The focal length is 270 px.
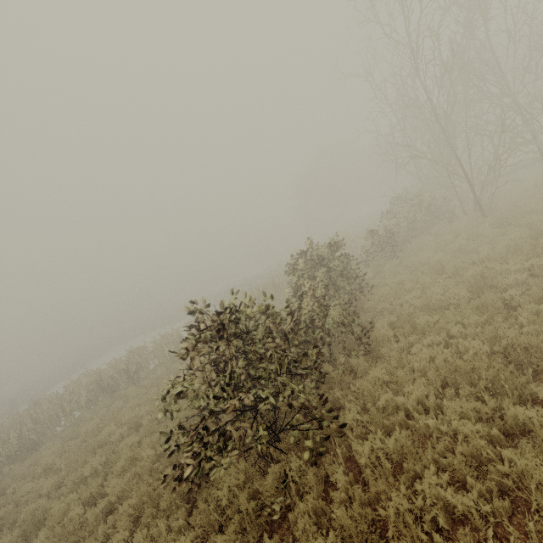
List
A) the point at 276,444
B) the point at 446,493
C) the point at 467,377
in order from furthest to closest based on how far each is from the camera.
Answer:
1. the point at 276,444
2. the point at 467,377
3. the point at 446,493

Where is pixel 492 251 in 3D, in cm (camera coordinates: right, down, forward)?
(784, -71, 962)

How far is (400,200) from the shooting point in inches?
820

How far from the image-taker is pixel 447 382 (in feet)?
18.8

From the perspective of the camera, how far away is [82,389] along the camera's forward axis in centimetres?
1653

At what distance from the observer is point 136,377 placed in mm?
17391

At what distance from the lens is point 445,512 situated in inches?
138

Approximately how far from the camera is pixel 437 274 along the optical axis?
11.0 metres

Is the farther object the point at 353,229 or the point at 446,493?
the point at 353,229

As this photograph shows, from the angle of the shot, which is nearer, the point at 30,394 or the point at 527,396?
the point at 527,396

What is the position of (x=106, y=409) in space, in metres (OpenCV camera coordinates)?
(-8.56, 7.15, 14.09)

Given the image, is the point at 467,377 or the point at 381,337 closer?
the point at 467,377

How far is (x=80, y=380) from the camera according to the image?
19.0m

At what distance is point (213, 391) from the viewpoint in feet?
16.5

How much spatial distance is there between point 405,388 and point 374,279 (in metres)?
8.62

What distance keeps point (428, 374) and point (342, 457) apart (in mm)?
2404

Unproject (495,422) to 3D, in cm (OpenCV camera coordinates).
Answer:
(343, 230, 415)

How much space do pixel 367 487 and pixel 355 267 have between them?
24.3 ft

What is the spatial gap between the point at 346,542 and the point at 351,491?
792 mm

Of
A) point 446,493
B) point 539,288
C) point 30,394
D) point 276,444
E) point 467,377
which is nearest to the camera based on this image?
point 446,493
